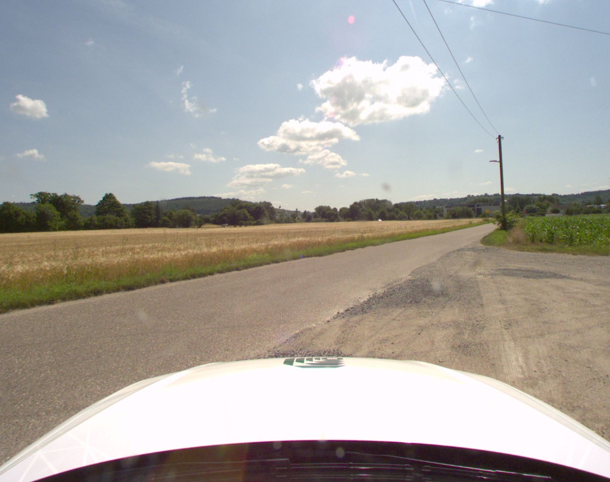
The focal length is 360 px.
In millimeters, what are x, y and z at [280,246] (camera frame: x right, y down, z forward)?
(-1044, 186, 15468)

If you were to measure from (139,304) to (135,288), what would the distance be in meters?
1.72

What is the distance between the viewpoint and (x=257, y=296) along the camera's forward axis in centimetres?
707

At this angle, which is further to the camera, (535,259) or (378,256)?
(378,256)

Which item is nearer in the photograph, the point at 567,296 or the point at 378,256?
the point at 567,296

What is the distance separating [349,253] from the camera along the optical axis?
15.3 meters

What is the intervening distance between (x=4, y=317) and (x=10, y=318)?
0.25m

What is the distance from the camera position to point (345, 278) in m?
9.15

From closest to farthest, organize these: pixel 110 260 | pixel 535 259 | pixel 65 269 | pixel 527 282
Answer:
1. pixel 527 282
2. pixel 65 269
3. pixel 110 260
4. pixel 535 259

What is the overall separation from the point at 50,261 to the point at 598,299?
12.4 meters

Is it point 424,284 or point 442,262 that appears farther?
point 442,262

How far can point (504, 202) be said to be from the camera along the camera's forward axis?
31.2m

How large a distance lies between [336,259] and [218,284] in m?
5.60

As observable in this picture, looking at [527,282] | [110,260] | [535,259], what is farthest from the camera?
[535,259]

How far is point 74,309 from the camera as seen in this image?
6.38m

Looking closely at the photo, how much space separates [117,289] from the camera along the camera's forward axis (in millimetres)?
7773

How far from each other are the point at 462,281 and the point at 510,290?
1.07m

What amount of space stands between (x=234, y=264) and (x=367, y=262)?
427 cm

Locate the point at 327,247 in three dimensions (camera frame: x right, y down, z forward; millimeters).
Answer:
(982, 241, 16199)

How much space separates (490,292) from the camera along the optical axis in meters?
6.89

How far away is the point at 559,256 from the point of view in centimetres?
1217

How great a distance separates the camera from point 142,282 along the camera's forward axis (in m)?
8.27

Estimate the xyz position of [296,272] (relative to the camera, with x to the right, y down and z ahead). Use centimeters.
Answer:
(-23, 83, 1010)
